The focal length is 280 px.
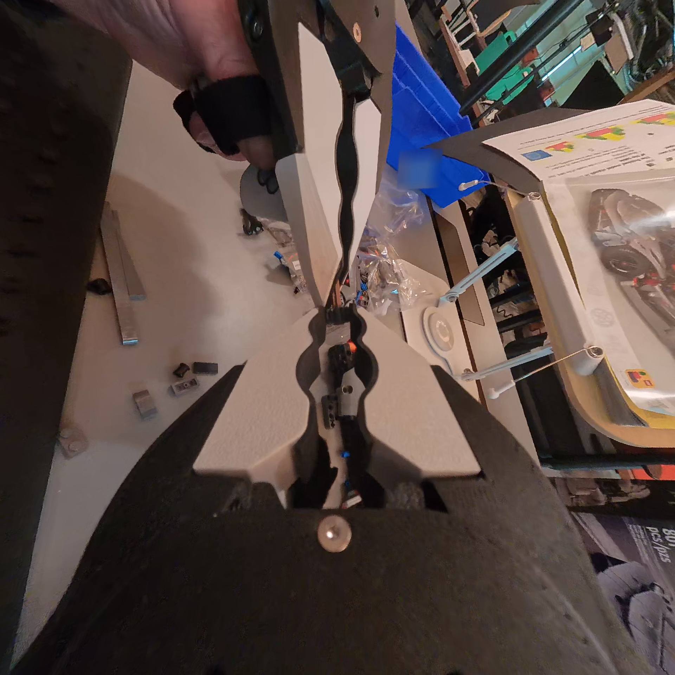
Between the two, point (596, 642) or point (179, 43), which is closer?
point (596, 642)

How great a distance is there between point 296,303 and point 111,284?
14.5 cm

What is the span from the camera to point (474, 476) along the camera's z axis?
0.063 metres

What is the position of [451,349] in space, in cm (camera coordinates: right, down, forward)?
(17.9, 1.9, 44.6)

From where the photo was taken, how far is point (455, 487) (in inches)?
2.38

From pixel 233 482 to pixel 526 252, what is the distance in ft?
1.237

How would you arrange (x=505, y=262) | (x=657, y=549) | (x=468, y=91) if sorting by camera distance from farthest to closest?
(x=505, y=262) > (x=468, y=91) > (x=657, y=549)

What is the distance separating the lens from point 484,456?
67mm

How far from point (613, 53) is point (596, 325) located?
2.411m

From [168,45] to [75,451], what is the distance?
0.659 feet

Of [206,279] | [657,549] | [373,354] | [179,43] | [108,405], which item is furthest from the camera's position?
[657,549]

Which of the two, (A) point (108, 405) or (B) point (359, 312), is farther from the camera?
(A) point (108, 405)

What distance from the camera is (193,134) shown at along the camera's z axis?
0.487 feet

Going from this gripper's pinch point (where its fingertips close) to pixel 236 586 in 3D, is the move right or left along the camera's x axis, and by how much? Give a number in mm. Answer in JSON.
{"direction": "left", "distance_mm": 16}

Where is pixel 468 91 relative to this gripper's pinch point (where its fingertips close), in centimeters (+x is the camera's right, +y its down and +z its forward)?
(41.0, -75.6, 73.5)

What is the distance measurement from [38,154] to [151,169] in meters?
0.074

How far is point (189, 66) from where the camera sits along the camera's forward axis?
0.131 m

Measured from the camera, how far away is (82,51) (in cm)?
20.4

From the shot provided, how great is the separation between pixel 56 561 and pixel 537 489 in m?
0.206

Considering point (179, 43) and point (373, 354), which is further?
point (179, 43)

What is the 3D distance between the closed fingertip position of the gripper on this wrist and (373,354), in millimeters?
59

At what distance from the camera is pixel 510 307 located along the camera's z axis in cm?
223.4

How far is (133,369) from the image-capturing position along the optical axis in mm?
179

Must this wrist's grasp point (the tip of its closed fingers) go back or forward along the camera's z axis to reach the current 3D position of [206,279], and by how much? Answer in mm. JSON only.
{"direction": "forward", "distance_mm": 77}

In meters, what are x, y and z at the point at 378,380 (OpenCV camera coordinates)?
(0.013, 0.014, 0.088)

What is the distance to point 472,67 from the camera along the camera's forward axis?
6.983 ft

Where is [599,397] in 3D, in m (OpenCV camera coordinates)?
(0.232, 0.053, 0.250)
